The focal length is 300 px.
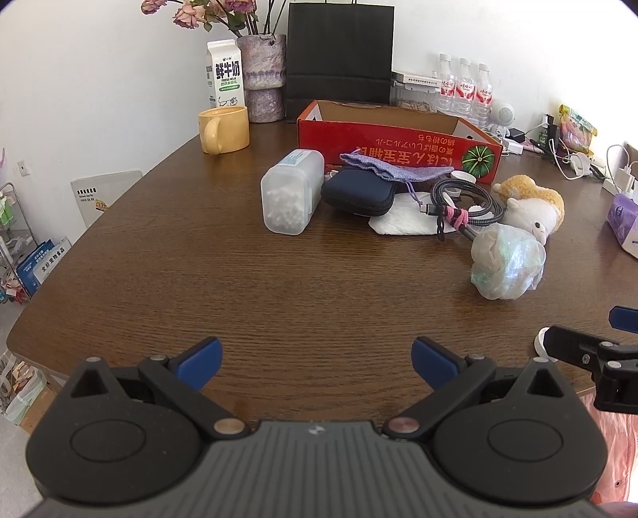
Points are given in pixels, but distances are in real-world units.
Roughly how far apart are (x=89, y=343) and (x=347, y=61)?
2.403ft

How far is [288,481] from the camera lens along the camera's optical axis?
43mm

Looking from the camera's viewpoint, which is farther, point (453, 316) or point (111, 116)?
point (111, 116)

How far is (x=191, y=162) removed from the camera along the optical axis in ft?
1.574

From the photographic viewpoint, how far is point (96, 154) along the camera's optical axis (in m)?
0.847

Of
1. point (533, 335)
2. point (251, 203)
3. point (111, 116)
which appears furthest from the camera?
point (111, 116)

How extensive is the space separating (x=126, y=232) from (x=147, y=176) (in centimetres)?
19.2

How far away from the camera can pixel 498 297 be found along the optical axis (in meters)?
0.212

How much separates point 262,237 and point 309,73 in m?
0.547

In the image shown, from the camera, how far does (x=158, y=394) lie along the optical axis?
0.072 meters

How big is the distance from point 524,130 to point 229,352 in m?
1.031

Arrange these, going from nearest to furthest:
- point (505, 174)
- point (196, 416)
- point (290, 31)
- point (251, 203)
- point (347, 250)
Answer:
point (196, 416), point (347, 250), point (251, 203), point (505, 174), point (290, 31)

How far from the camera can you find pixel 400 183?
12.55 inches

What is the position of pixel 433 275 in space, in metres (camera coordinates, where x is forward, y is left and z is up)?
(0.252, -0.103, -0.008)

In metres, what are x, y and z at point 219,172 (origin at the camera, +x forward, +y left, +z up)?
(0.432, 0.154, 0.147)

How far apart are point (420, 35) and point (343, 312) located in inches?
31.89

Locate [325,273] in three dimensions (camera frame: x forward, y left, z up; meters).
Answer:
(0.252, -0.007, -0.007)

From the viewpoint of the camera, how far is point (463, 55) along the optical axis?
0.614m

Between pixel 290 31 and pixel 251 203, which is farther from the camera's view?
pixel 290 31

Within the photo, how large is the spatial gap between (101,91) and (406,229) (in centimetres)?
109.7

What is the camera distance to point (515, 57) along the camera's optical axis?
57.6cm

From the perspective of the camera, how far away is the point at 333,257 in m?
0.269
